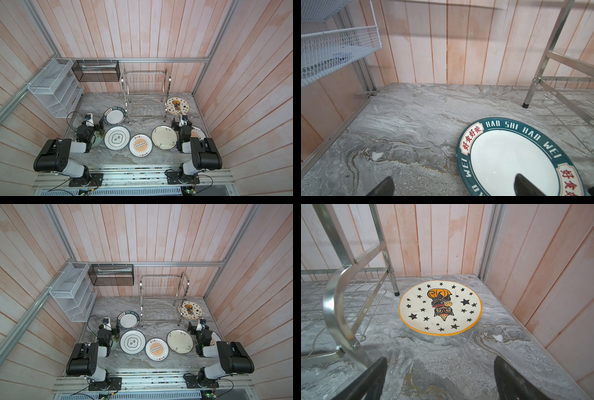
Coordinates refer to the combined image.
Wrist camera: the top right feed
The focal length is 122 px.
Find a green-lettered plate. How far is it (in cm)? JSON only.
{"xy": [509, 165], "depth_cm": 21.8}
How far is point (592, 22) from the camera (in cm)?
38.9
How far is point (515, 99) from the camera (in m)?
0.397
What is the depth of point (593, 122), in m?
0.196
